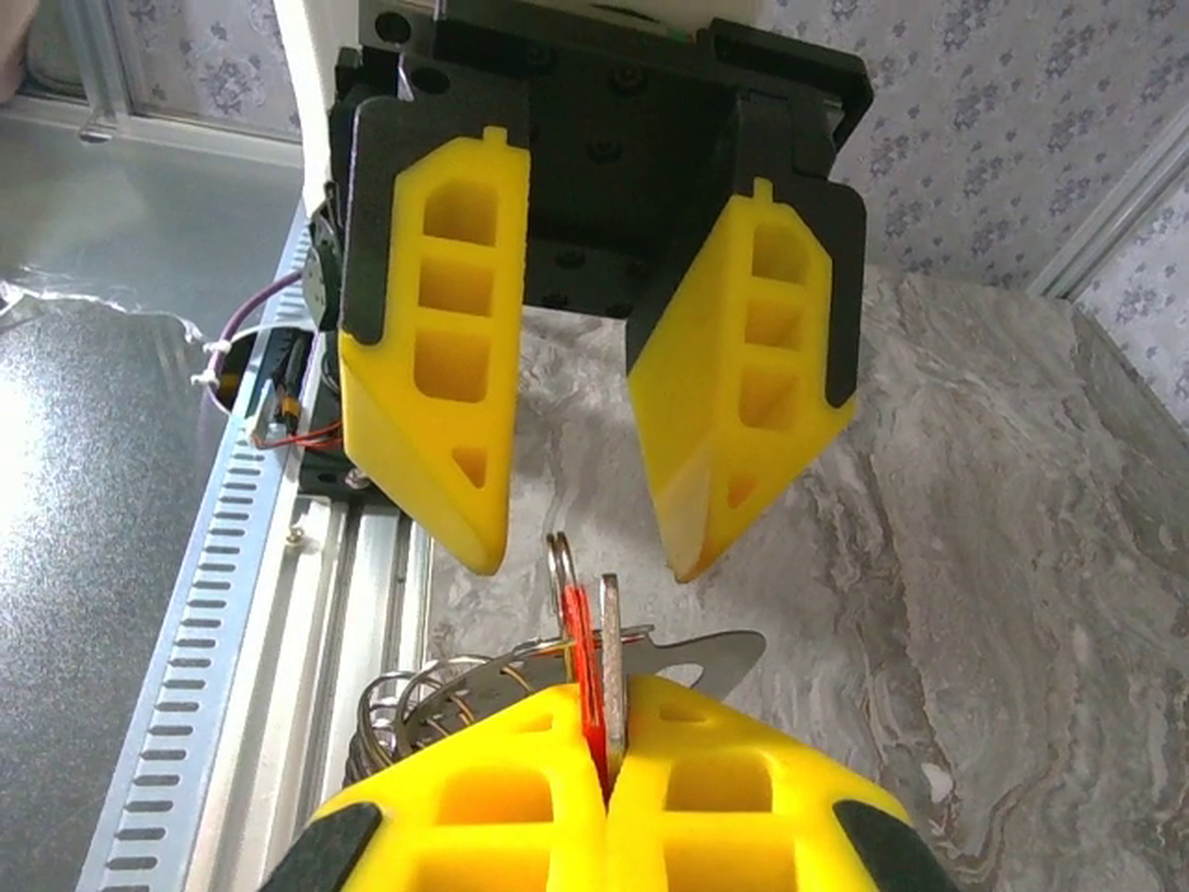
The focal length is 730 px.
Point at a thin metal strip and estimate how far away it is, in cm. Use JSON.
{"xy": [145, 827], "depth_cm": 30.9}
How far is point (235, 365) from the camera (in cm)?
48.1
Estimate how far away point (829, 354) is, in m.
0.123
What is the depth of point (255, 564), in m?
0.397
